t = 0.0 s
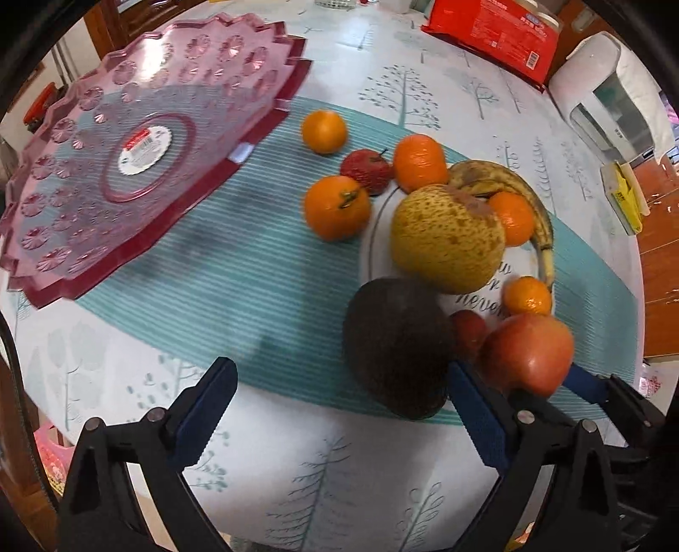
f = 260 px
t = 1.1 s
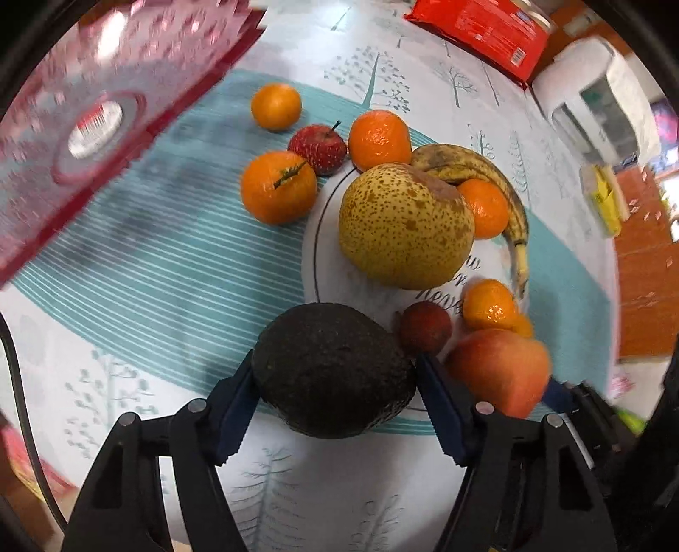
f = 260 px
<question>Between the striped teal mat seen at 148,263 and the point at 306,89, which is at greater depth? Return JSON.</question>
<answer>{"result": "point at 306,89"}</answer>
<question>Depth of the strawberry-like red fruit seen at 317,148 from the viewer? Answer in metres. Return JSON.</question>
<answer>{"result_m": 0.125}</answer>
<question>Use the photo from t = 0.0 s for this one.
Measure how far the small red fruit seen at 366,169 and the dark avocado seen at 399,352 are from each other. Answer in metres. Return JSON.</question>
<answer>{"result_m": 0.113}</answer>
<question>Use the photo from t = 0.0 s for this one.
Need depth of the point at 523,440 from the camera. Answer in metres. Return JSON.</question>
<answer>{"result_m": 0.051}</answer>
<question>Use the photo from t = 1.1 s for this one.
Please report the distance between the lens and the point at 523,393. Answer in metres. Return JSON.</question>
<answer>{"result_m": 0.091}</answer>
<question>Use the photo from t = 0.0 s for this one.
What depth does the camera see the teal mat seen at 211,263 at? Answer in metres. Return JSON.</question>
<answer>{"result_m": 0.150}</answer>
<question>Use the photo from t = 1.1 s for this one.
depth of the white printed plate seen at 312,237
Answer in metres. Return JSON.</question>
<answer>{"result_m": 0.141}</answer>
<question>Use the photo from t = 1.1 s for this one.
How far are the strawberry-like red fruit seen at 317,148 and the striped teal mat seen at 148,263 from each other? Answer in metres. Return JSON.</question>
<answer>{"result_m": 0.109}</answer>
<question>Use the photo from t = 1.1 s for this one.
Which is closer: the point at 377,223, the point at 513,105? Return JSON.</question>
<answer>{"result": "point at 377,223"}</answer>
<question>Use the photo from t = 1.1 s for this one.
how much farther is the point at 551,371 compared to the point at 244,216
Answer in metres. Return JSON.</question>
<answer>{"result_m": 0.064}</answer>
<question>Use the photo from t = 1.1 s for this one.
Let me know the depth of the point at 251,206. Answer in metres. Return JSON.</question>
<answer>{"result_m": 0.114}</answer>
